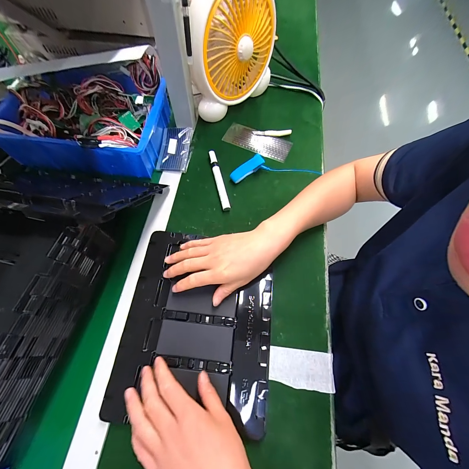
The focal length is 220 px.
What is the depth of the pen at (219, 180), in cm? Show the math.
Edge pixels: (211, 149), (227, 211)
Real span across the line of sight ~ 12.9 cm
Apparent span = sqrt((227 - 211)**2 + (211 - 149)**2) = 64 px
Depth = focal length * real span / apparent span = 220 * 12.9 / 64 = 44.3 cm
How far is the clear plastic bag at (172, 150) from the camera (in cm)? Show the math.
Edge pixels: (180, 127), (171, 171)
Real span across the line of sight ~ 9.6 cm
Apparent span = sqrt((180 - 171)**2 + (171 - 127)**2) = 45 px
Depth = focal length * real span / apparent span = 220 * 9.6 / 45 = 46.9 cm
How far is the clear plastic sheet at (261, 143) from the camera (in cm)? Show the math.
Edge pixels: (225, 131), (289, 152)
Real span across the line of sight ~ 15.3 cm
Apparent span = sqrt((289 - 225)**2 + (152 - 131)**2) = 67 px
Depth = focal length * real span / apparent span = 220 * 15.3 / 67 = 50.2 cm
